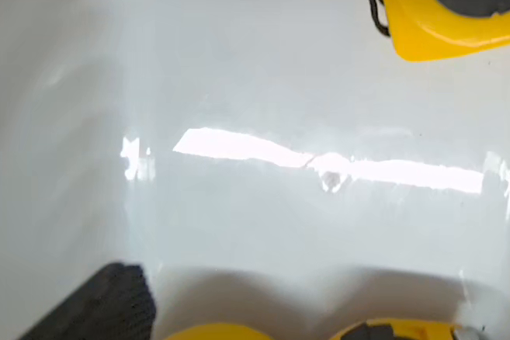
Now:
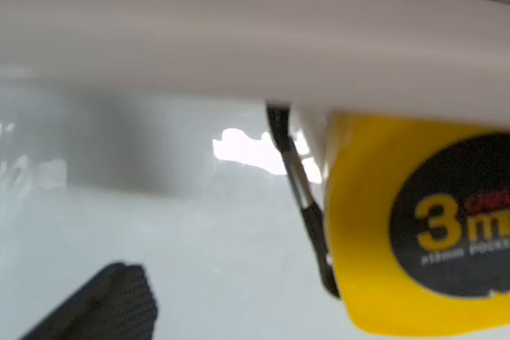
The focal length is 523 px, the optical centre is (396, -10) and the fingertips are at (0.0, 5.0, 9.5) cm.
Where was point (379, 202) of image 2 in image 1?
out of view
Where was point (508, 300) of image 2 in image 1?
[504, 19]
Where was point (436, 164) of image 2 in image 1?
out of view
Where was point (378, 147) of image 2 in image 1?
out of view
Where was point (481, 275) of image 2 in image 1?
out of view
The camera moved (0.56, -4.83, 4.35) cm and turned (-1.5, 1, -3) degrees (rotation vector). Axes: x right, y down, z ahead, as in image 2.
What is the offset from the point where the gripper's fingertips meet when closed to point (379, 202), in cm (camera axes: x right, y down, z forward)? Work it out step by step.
Same point in image 1: out of view, so can't triangulate
Depth by eye: about 8.5 cm
Right of the camera: about -0.3 cm
Down from the camera: about 3.2 cm
Offset = (right, down, depth) - fingertips = (-0.3, 3.2, 8.5) - (0.0, 5.0, 9.5) = (-0.3, -1.8, -1.0) cm
Would closing now pinch that exact spot? no
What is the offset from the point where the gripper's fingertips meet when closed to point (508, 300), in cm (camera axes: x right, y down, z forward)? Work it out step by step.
Same point in image 1: (504, 19)
Lens distortion: small
With the camera's turn undone = (504, 19) rotated by (1.5, -1, 3) degrees = (493, 11)
Disparity in y = 11 - 300 = -289 px
Pixels from centre = 11 - (-10) = 21 px
Depth = (focal length * move down - pixels from centre * move ahead) / disparity = (523 * (-4.83) - 21 * 4.35) / (-289) = (-2526.09 - 91.35) / (-289) = -2617.44 / (-289) = 9.1 cm
Right of the camera: about 1.9 cm
Down from the camera: about 5.0 cm
Offset = (right, down, depth) - fingertips = (1.9, 5.0, 9.1) - (0.0, 5.0, 9.5) = (1.9, 0.0, -0.4) cm
Would closing now pinch that exact spot? yes
